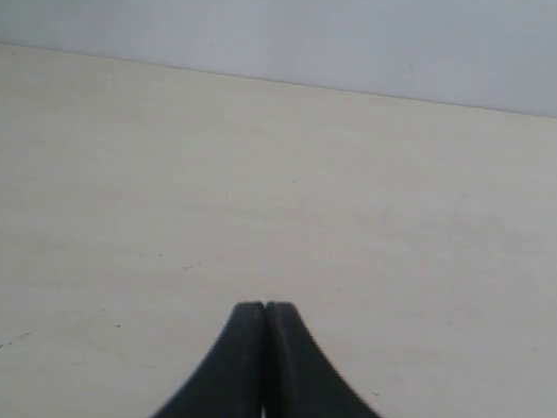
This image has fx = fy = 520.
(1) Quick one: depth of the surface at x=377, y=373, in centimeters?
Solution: 33 cm
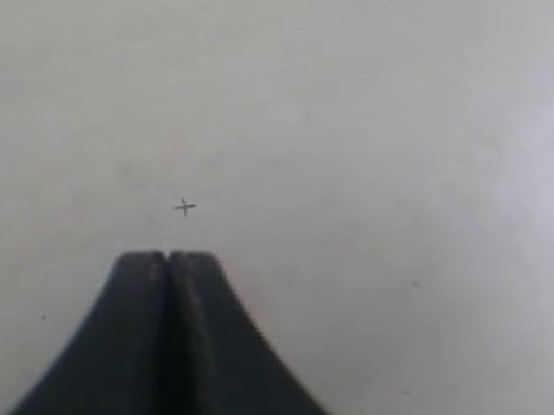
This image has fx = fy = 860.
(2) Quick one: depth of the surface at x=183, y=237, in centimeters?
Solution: 38 cm
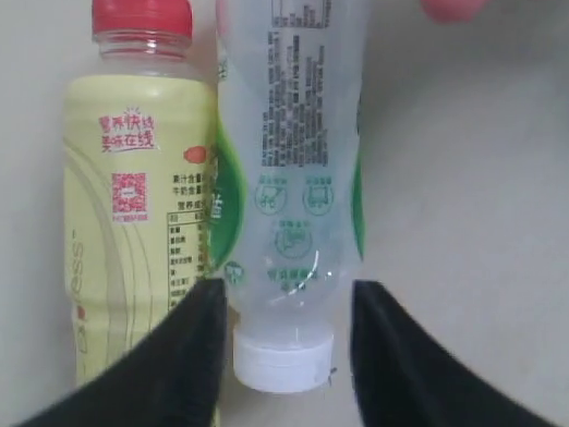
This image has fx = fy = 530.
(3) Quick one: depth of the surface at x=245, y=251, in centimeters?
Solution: 20 cm
